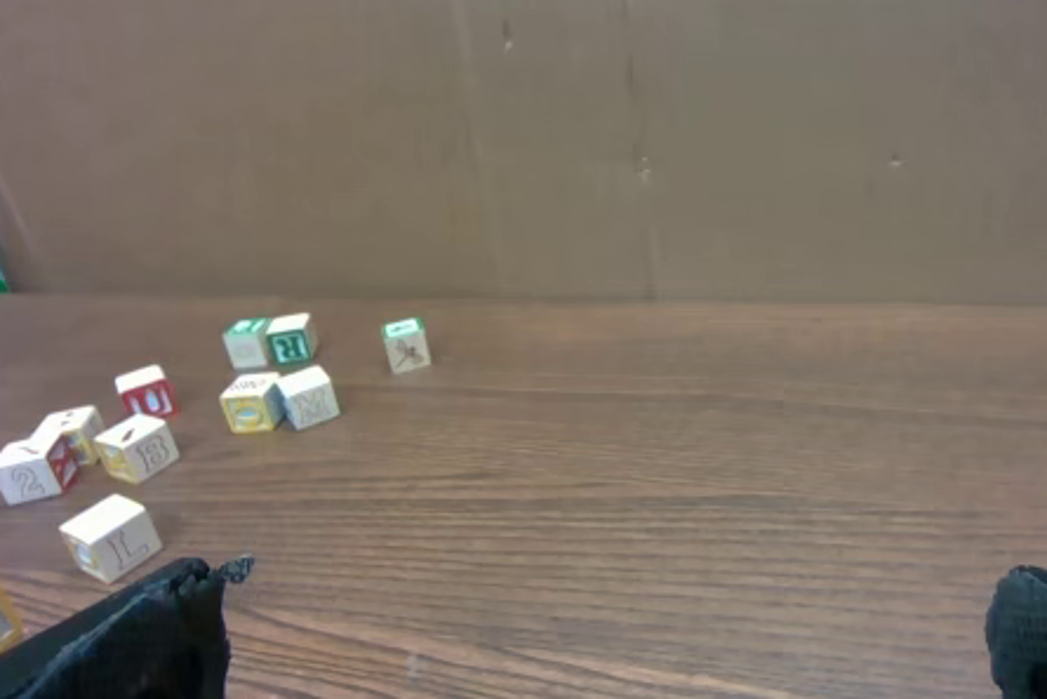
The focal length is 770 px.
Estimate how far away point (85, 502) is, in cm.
46.5
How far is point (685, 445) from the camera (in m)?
0.453
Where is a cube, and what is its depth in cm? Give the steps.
Position in the image: (111, 540)
Opposite edges: (93, 506), (130, 568)
Size in the image = sqrt((130 - 93)**2 + (568 - 506)**2) = 72 px
Actual size ~ 3.9 cm
Depth = focal length * actual size / size in the image = 770 * 3.9 / 72 = 41.7 cm
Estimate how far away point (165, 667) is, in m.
0.077
